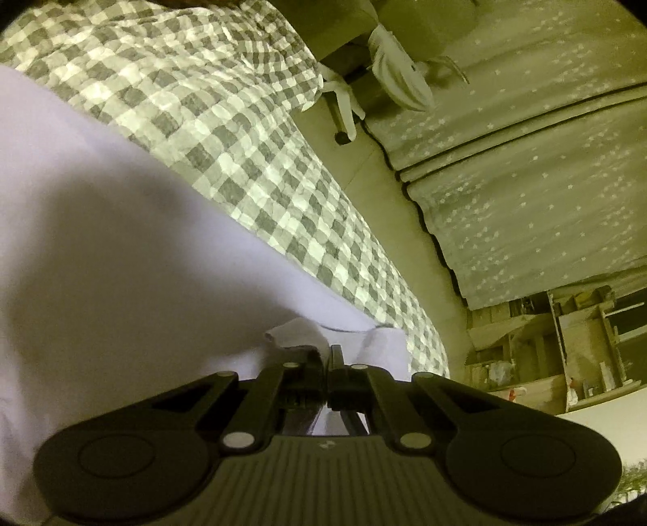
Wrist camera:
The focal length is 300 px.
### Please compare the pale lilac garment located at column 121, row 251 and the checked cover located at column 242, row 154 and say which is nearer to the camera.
the pale lilac garment

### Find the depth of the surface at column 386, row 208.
150.9 centimeters

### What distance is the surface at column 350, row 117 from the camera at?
124.5 centimeters

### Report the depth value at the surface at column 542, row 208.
147.2 centimeters

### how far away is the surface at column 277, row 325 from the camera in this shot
18.5 centimeters

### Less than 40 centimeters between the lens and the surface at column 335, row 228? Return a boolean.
true

